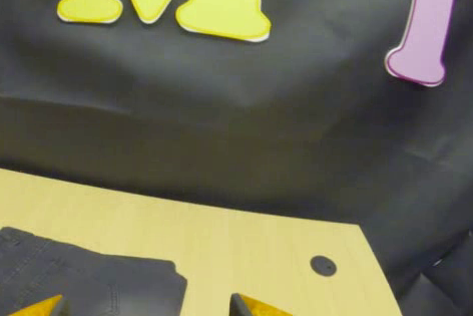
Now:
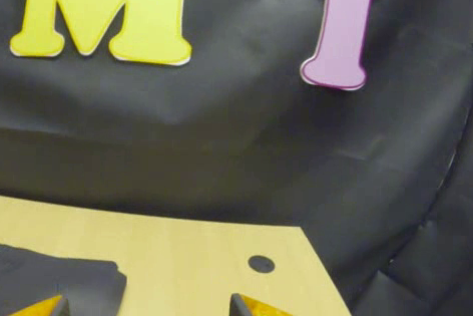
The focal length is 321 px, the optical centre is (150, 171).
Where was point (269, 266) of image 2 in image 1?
[330, 268]
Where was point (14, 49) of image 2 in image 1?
[62, 14]
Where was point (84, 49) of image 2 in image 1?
[146, 17]
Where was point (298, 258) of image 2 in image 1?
[359, 260]
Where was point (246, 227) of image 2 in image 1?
[307, 223]
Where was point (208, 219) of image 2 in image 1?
[268, 212]
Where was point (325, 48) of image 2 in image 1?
[411, 39]
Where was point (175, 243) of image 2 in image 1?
[235, 239]
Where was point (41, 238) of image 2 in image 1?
[88, 228]
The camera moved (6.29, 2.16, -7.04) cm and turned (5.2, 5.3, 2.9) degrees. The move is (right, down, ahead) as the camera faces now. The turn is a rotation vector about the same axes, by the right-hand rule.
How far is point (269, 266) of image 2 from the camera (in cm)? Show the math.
Match in image 1: (330, 268)
Lens distortion: too large to triangulate
Estimated depth: about 59.0 cm
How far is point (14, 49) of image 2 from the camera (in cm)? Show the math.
Match in image 1: (62, 14)
Lens distortion: too large to triangulate
Estimated depth: about 58.0 cm
